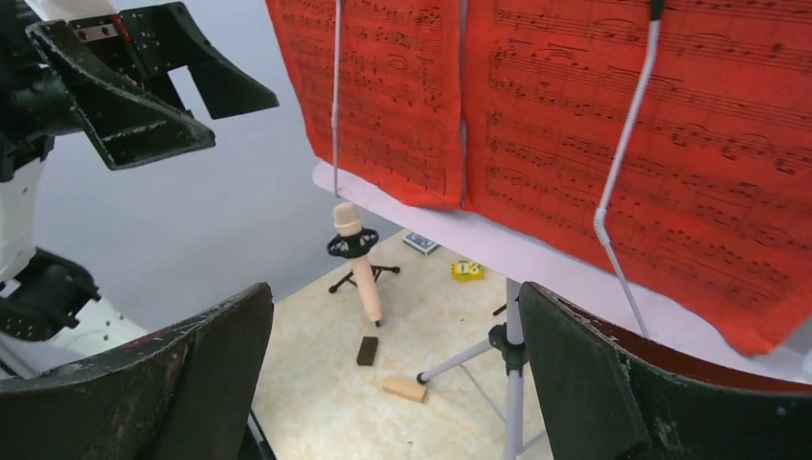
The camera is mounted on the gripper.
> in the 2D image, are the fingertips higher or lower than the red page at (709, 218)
Lower
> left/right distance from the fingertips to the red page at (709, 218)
6.1 in right
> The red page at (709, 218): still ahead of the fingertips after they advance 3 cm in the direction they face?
Yep
